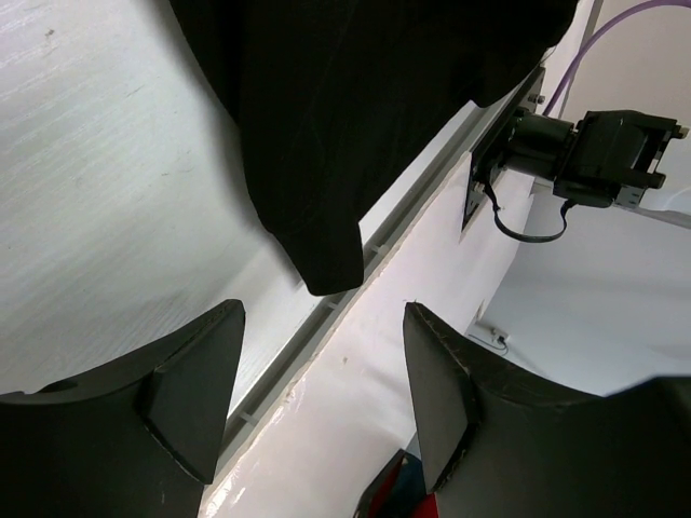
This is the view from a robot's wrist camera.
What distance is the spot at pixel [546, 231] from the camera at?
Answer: 919 millimetres
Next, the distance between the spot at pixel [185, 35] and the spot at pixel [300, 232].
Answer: 89 millimetres
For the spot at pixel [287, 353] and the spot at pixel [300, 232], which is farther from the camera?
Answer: The spot at pixel [287, 353]
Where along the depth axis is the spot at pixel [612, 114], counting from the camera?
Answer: 395 millimetres
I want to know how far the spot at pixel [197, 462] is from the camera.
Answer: 102 millimetres
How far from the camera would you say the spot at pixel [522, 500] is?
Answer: 60 millimetres
